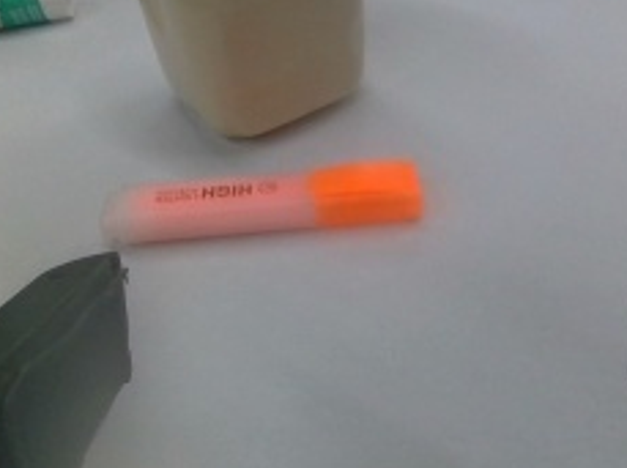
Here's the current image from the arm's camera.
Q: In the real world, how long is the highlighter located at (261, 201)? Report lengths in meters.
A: Approx. 0.116 meters.
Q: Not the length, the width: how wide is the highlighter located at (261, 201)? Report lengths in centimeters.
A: Approx. 2.0 centimeters.
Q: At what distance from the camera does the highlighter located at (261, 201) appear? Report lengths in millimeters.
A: Approx. 219 millimeters.
